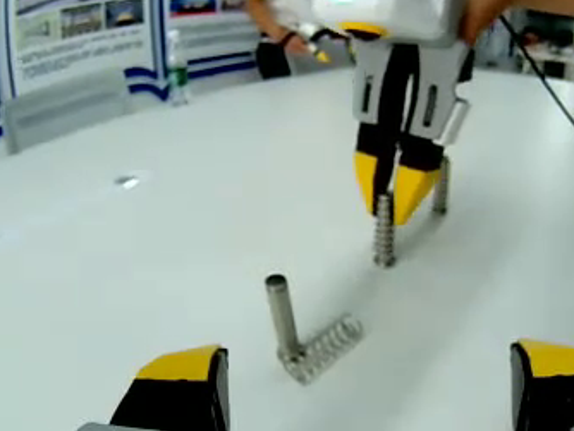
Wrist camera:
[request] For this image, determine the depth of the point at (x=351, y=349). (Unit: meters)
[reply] It's 0.205m away.
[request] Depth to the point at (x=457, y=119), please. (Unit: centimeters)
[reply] The depth is 19.7cm.
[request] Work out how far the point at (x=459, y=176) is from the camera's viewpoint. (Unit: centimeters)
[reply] It's 39.7cm away.
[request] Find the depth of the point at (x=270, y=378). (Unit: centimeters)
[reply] About 19.3cm.
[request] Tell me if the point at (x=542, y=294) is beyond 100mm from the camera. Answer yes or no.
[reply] yes
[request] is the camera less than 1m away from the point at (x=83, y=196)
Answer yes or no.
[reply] yes
